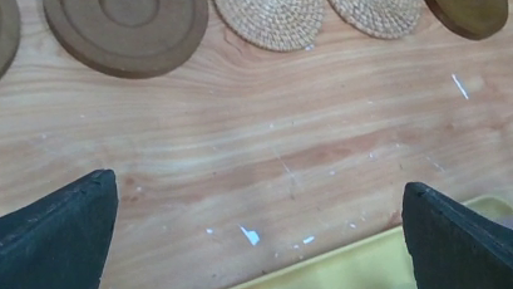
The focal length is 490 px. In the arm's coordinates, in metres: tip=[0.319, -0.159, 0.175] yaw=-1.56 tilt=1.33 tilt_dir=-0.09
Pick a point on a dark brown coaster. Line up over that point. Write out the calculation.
Dark brown coaster: at (124, 3)
Spot straight below the gripper: (153, 266)
Gap right in the picture ≈ -0.042 m
Gap up in the picture ≈ 0.168 m
Picture right, in the arm's axes = (cos(yaw), sin(yaw)) = (cos(-1.56), sin(-1.56)) = (0.011, -1.000)
Picture up, in the arm's axes = (-sin(yaw), cos(yaw)) = (1.000, 0.011)
Move = gap right × picture right + gap up × picture up = -0.042 × (0.011, -1.000) + 0.168 × (1.000, 0.011) = (0.168, 0.044) m
Goal = tip + move = (0.319, -0.159) + (0.168, 0.044) = (0.487, -0.115) m
Distance to move = √(0.168² + 0.044²) = 0.174 m
Lined up before the move (within 0.02 m)? 0.174 ≥ 0.02, so no
